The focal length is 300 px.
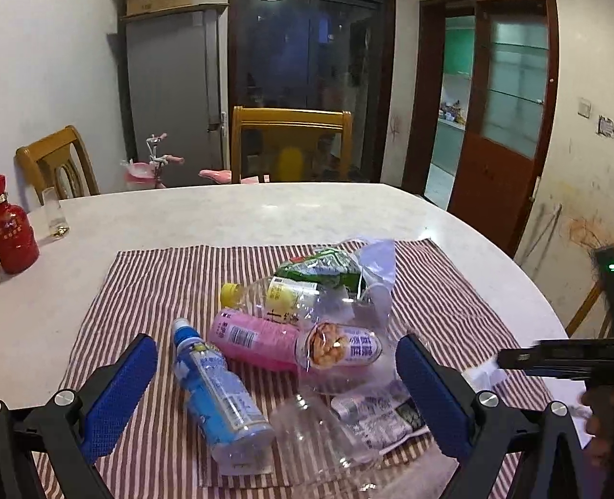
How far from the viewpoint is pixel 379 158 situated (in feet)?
9.49

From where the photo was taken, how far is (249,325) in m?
0.29

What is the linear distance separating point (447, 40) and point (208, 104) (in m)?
2.65

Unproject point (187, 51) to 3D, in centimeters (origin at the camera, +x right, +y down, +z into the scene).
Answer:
(-68.4, -120.1, 137.4)

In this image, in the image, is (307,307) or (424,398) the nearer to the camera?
(424,398)

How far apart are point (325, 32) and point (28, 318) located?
2.94 meters

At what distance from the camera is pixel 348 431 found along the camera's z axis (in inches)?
9.00

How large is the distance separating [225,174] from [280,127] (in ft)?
2.46

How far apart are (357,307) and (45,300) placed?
47.3 centimetres

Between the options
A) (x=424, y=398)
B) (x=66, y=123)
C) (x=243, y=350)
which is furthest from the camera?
(x=66, y=123)

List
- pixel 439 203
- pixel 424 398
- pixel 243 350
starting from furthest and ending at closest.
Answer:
1. pixel 439 203
2. pixel 243 350
3. pixel 424 398

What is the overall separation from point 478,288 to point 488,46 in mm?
2340

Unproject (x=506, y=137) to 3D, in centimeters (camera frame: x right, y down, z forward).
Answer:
(155.5, -84.2, 176.2)

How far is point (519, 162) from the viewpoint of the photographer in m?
1.52

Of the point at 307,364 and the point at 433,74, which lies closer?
the point at 307,364

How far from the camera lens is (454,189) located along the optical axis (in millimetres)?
2248

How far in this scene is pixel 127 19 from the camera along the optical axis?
111.6 centimetres

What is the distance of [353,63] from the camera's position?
8.075 ft

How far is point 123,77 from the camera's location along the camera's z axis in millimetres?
1446

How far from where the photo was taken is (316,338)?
265mm

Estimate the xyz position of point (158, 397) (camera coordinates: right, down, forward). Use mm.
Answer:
(-151, 155, 250)

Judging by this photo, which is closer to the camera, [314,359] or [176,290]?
[314,359]

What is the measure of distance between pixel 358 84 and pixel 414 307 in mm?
2817
